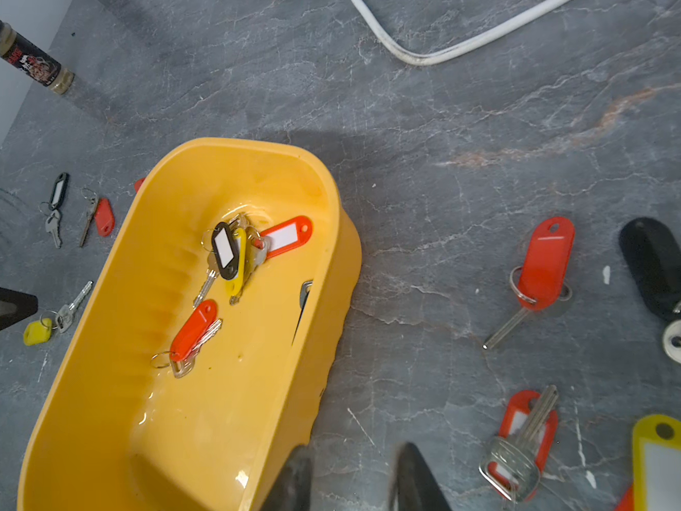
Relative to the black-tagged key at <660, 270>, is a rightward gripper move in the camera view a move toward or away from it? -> toward
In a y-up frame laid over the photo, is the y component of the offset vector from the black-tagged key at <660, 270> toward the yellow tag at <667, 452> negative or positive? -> negative
